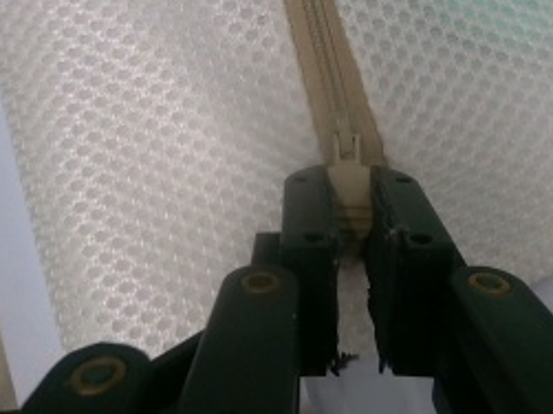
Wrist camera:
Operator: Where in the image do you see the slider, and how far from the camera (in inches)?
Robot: 344,148, 4.0 inches
